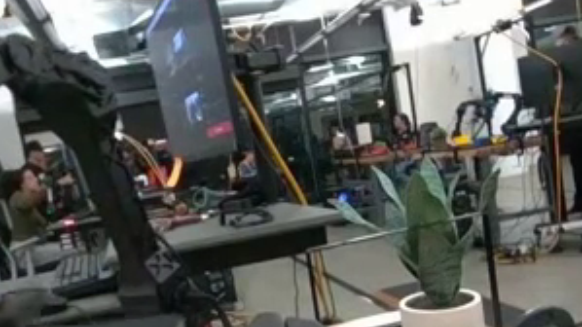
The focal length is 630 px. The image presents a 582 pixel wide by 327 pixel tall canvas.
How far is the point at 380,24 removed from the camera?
5249 millimetres

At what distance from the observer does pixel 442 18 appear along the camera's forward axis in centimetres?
528.5

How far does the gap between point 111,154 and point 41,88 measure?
0.104 m

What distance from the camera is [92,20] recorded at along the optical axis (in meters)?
4.524

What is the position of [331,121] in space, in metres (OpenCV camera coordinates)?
(0.303, -0.316, 5.079)

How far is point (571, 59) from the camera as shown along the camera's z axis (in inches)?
177.31

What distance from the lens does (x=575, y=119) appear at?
14.068 ft

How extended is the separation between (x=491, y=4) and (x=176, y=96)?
4.330 metres

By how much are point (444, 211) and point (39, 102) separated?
45.0 cm

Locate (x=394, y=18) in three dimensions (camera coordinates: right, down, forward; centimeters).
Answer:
(79.3, -112.9, 522.5)

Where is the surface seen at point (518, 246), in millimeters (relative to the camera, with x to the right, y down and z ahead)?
(1517, 568, 4367)

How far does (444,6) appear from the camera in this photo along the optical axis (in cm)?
526.7

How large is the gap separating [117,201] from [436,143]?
173.52 inches

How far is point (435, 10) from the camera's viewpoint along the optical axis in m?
5.269

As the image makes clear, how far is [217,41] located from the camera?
1.221 metres

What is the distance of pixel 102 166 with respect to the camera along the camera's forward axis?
2.276ft
